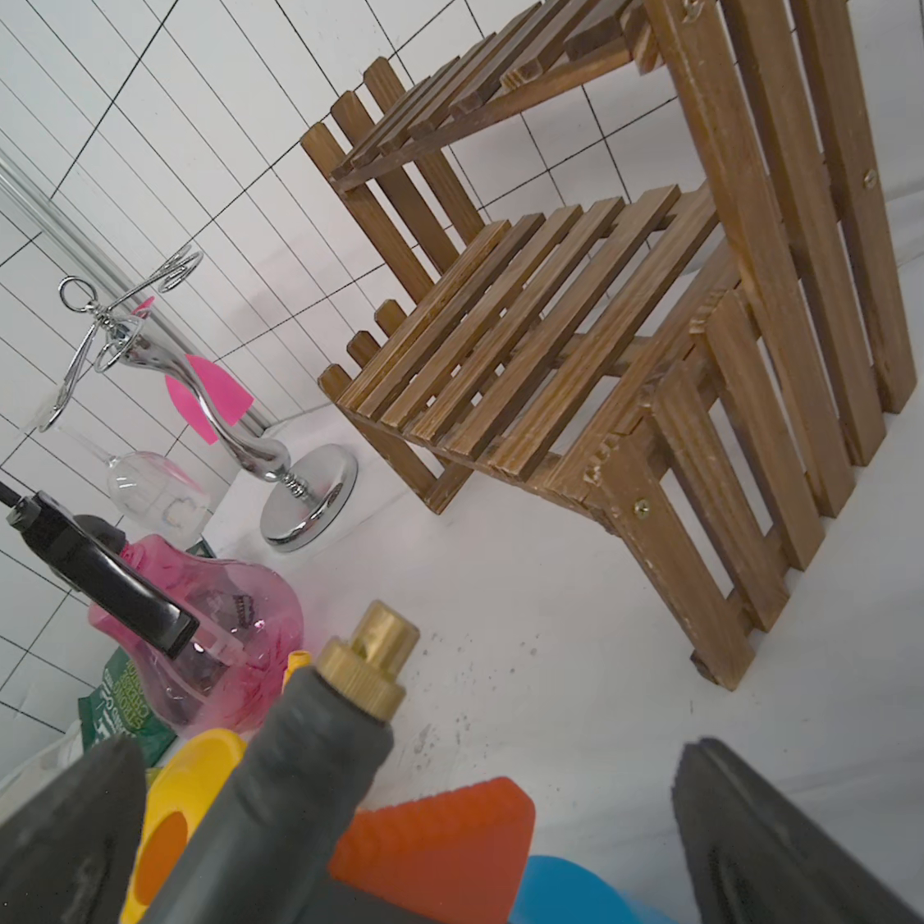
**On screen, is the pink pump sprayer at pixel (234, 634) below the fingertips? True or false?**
False.

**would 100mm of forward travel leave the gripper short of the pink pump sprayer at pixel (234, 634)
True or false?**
True.

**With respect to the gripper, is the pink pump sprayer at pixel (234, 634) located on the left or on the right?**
left

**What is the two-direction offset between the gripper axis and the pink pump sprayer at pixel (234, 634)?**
Left: 158mm, down: 259mm.

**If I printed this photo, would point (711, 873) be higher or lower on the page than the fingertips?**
Lower.

